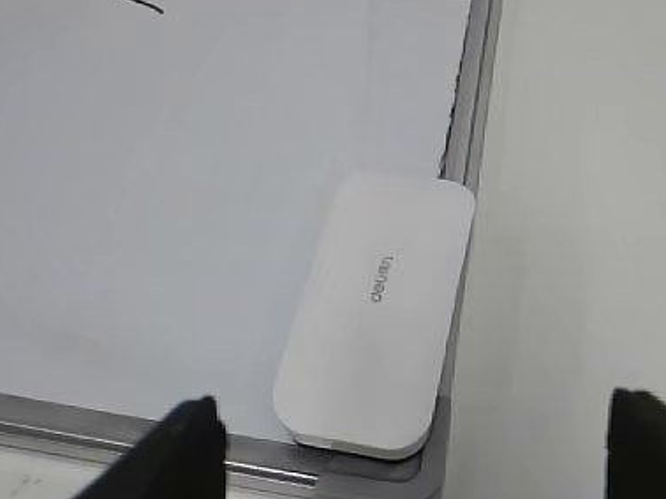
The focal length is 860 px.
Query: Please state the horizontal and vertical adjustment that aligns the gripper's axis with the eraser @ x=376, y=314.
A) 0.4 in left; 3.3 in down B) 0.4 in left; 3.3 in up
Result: A
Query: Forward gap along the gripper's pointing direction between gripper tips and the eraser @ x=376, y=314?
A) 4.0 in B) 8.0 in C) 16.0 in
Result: B
